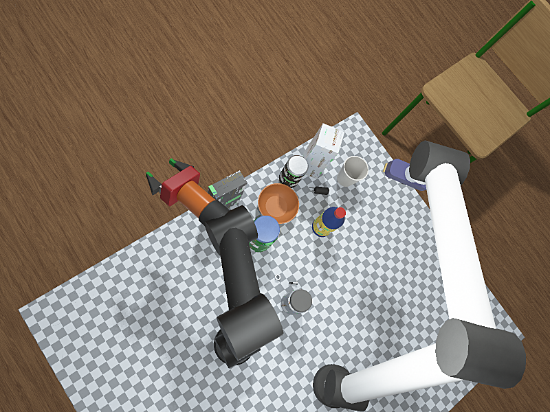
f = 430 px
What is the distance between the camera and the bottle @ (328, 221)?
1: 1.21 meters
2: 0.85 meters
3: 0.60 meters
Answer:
1: 1.21 meters
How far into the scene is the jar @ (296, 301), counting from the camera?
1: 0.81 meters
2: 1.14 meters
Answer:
2: 1.14 meters
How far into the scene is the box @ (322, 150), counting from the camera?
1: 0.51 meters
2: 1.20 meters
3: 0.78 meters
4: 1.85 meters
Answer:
2: 1.20 meters
